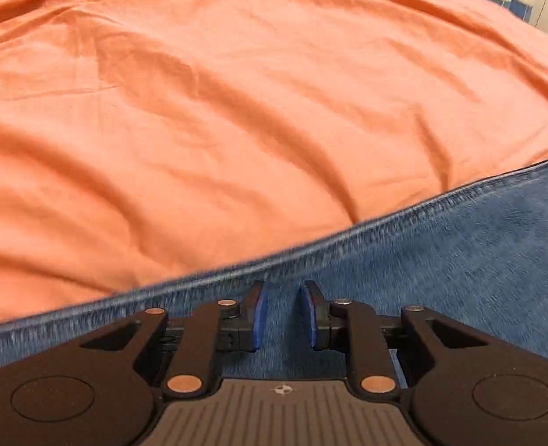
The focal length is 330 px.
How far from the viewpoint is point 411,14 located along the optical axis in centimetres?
35.6

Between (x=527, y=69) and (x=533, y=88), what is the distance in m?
0.029

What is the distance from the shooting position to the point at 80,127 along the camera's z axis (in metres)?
0.206

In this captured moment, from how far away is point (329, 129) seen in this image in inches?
8.40

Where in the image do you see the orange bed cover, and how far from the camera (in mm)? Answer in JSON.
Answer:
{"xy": [236, 100], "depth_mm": 224}

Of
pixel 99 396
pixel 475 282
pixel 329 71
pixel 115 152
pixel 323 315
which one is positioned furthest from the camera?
pixel 329 71

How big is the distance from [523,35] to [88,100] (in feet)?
2.292

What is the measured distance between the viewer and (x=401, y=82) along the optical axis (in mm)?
261

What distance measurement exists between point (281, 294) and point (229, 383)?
0.078m

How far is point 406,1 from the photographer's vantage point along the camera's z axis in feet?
1.290

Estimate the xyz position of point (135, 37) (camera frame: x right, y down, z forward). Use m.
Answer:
(-0.151, -0.196, 0.289)

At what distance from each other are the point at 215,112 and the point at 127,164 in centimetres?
7.3

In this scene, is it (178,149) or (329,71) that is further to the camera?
(329,71)

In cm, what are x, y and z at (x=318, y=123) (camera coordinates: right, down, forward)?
(3.0, -6.7, 21.5)

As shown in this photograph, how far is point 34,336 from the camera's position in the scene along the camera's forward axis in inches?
4.56

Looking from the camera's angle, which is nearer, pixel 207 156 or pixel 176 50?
pixel 207 156

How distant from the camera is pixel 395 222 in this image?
0.162 meters

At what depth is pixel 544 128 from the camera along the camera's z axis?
0.826 ft
